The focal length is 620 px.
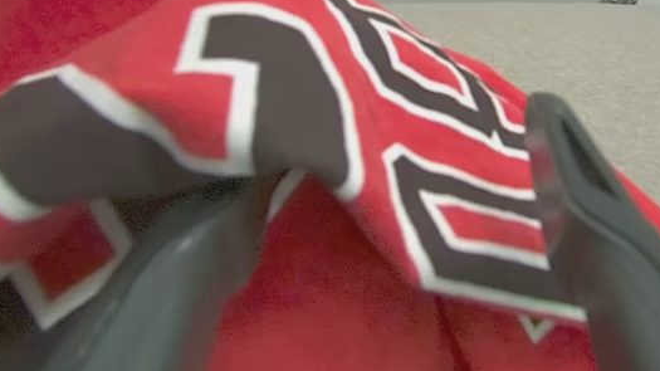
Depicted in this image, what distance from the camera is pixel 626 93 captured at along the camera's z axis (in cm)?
38.8

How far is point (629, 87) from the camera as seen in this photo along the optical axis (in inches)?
15.57

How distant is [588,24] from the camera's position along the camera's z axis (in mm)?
480

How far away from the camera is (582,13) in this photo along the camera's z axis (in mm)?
499

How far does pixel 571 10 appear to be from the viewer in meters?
0.495

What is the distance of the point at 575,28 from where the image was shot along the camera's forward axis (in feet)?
1.518
